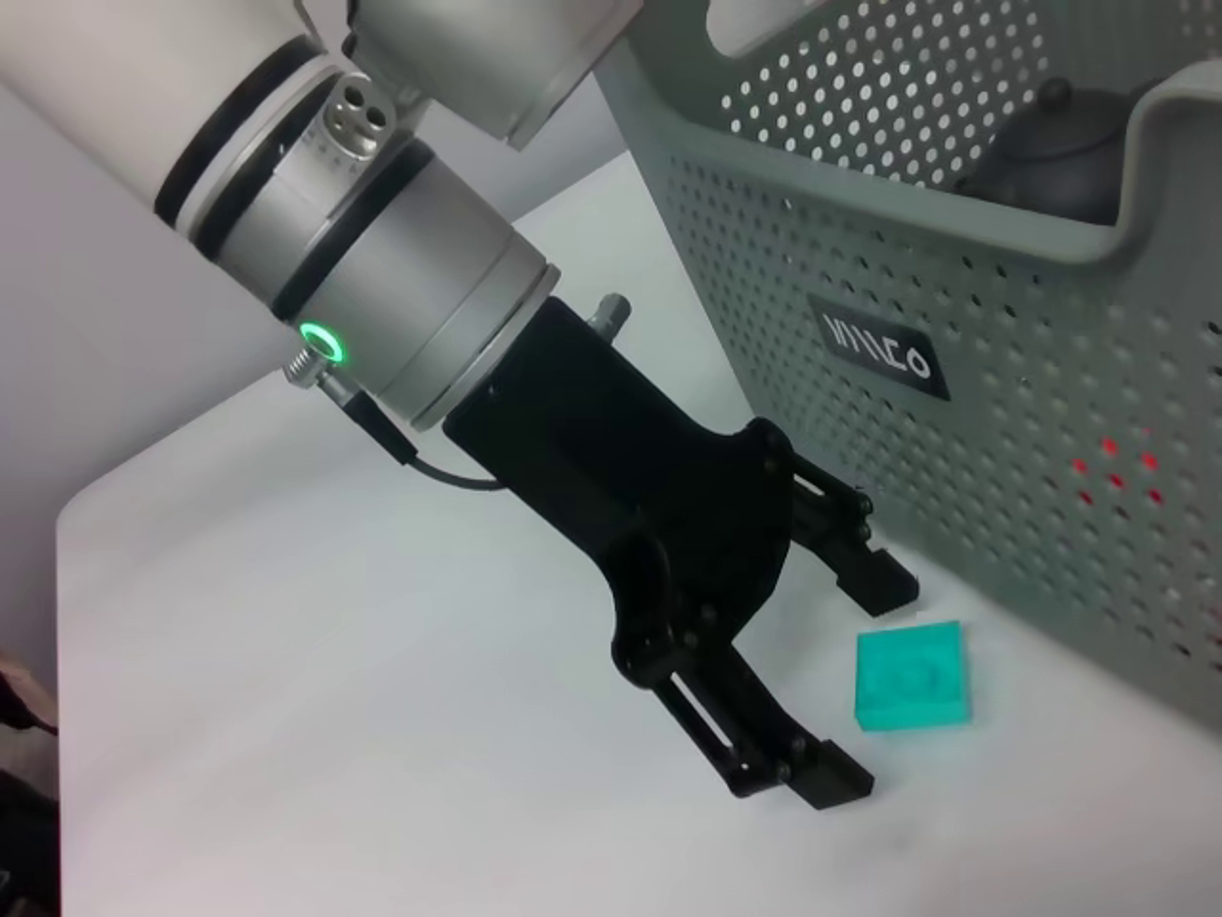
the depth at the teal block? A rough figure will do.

It's 34 cm away.

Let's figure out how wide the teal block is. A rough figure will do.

3 cm, roughly.

